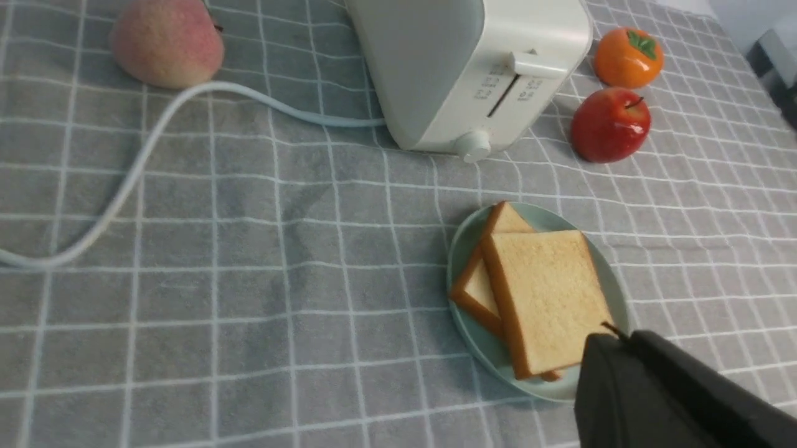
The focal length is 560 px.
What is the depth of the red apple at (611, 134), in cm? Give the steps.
Physical size ≈ 7.7 cm
Edges: (611, 87), (611, 161)
Size in pixels = 161 - 87 = 74 px
Depth = focal length × physical size / size in pixels = 560 × 7.7 / 74 = 58.3 cm
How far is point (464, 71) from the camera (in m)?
0.416
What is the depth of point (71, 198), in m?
0.359
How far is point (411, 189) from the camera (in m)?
0.503
